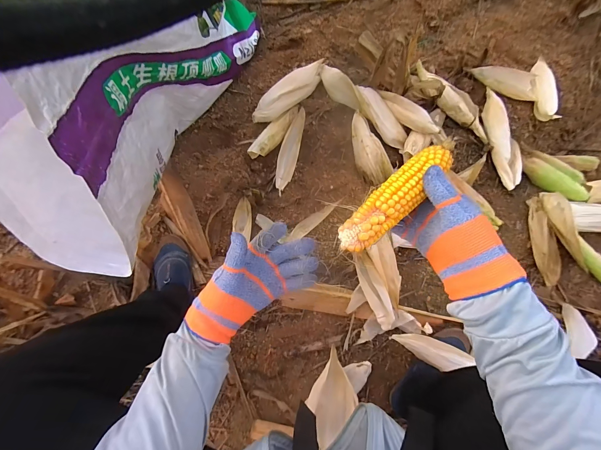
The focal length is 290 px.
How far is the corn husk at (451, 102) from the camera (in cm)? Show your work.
Edge pixels: (419, 59), (486, 143)
Actual size ≈ 31.3 cm
Size in pixels = √((486 - 419)² + (143 - 59)²) = 107 px
Depth = focal length × actual size / size in pixels = 290 × 31.3 / 107 = 84.8 cm
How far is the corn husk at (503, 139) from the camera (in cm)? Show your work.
Edge pixels: (486, 88), (518, 184)
Actual size ≈ 28.6 cm
Size in pixels = √((518 - 486)² + (184 - 88)²) = 101 px
Depth = focal length × actual size / size in pixels = 290 × 28.6 / 101 = 82.1 cm
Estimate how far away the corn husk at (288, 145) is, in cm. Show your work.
Edge pixels: (301, 106), (279, 195)
Actual size ≈ 25.2 cm
Size in pixels = √((301 - 279)² + (195 - 106)²) = 92 px
Depth = focal length × actual size / size in pixels = 290 × 25.2 / 92 = 79.4 cm
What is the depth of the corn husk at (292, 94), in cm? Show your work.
Edge pixels: (251, 117), (322, 67)
Actual size ≈ 23.5 cm
Size in pixels = √((322 - 251)² + (117 - 67)²) = 87 px
Depth = focal length × actual size / size in pixels = 290 × 23.5 / 87 = 78.3 cm
